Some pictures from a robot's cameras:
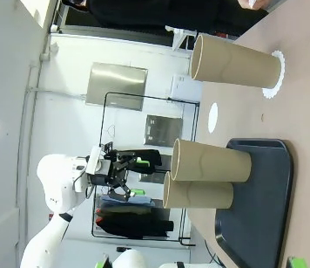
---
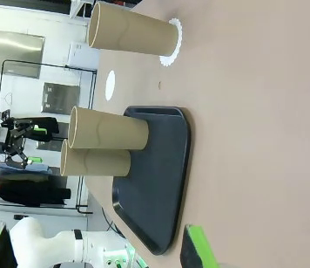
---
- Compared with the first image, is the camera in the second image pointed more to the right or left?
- Right.
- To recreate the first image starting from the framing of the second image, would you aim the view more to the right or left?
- Left.
